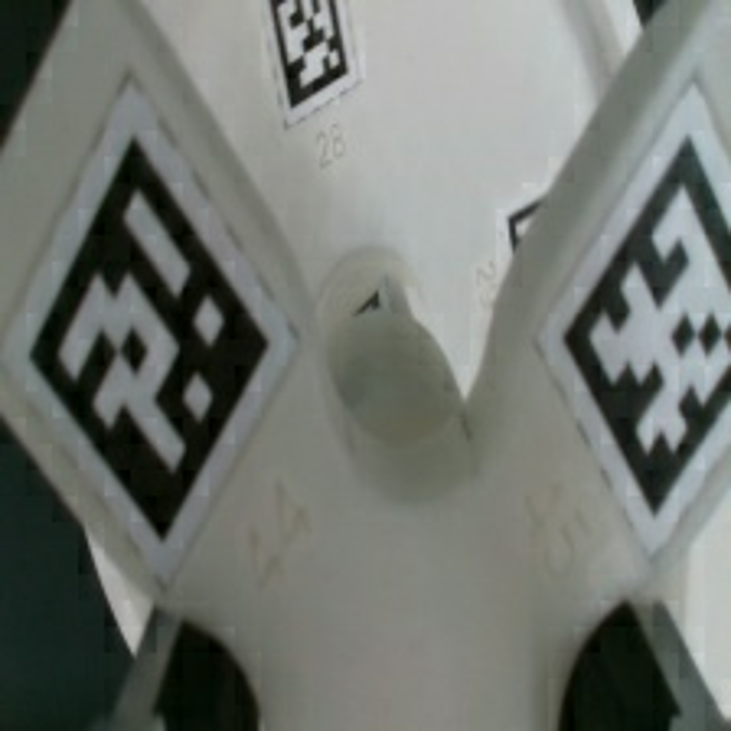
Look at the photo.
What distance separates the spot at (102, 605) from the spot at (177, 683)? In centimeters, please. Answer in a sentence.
The spot at (102, 605) and the spot at (177, 683) sit about 15.5 centimeters from each other.
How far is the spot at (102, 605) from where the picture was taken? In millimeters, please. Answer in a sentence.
The spot at (102, 605) lies at roughly 196 millimeters from the camera.
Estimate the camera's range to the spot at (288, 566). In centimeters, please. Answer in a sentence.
The distance from the camera to the spot at (288, 566) is 6.7 centimeters.
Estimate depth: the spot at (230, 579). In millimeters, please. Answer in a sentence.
Relative to the camera, the spot at (230, 579) sits at a depth of 66 millimeters.
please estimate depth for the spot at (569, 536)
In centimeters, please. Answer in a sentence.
The distance between the lens and the spot at (569, 536) is 6.7 centimeters.
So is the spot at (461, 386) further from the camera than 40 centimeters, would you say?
No
